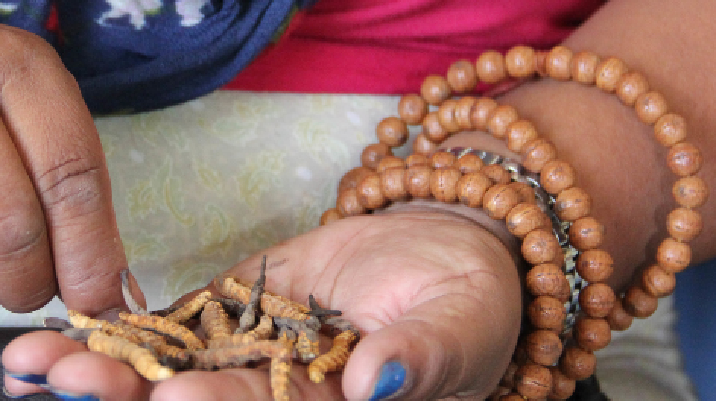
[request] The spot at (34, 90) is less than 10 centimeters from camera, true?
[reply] no
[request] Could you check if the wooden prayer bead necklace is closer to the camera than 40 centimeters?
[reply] yes
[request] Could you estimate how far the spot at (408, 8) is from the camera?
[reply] The range from the camera to the spot at (408, 8) is 36.7 centimeters.
